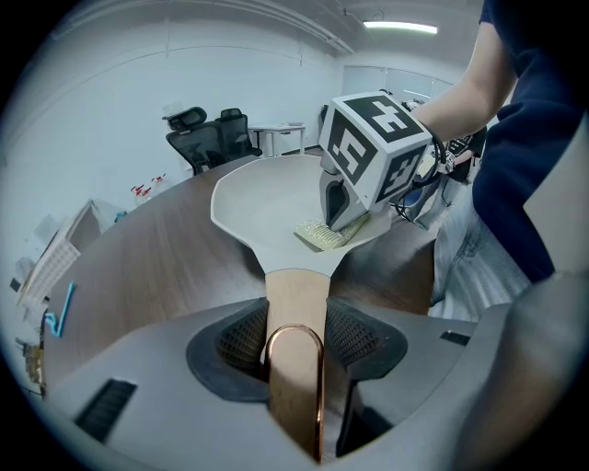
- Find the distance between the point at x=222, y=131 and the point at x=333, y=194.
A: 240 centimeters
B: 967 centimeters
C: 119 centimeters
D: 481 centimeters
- C
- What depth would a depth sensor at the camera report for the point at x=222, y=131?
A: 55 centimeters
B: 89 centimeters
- B
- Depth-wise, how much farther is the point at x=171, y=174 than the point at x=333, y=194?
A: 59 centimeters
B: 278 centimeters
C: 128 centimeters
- C
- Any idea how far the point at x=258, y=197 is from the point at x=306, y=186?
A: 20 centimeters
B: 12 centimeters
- B
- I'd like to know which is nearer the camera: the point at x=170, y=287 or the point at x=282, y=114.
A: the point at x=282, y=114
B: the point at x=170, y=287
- B
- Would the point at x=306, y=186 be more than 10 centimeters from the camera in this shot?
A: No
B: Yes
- B
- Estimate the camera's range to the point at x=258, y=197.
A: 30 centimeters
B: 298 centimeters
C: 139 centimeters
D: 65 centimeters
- A
